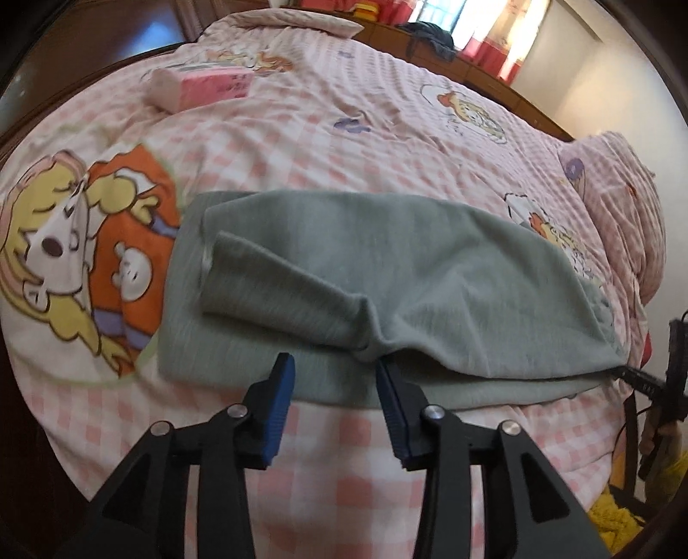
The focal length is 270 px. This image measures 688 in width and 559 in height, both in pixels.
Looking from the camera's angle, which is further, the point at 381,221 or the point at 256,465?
the point at 381,221

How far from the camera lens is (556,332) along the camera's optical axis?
201 mm

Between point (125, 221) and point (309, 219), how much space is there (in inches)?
5.73

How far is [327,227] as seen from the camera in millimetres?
175

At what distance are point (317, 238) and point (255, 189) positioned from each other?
0.247 feet

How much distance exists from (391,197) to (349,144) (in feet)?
0.442

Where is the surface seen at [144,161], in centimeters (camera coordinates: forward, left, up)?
(17.8, 17.9, 12.5)

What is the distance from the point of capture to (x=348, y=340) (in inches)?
5.41

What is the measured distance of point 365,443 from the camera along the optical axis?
0.381 feet

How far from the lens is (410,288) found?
17.6cm

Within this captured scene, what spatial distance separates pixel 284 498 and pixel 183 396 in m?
0.089

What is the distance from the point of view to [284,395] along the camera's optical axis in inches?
3.75

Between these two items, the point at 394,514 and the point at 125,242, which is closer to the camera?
the point at 394,514

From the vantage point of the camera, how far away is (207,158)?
19.7 cm

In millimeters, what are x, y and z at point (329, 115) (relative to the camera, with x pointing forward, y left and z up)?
(322, 6, 260)

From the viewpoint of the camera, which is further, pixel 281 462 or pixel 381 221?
pixel 381 221

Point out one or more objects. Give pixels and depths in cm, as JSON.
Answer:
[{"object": "green pants", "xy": [387, 267], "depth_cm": 17.8}, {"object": "big pink bed", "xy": [344, 128], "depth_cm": 30.9}]

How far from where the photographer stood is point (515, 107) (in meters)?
1.596
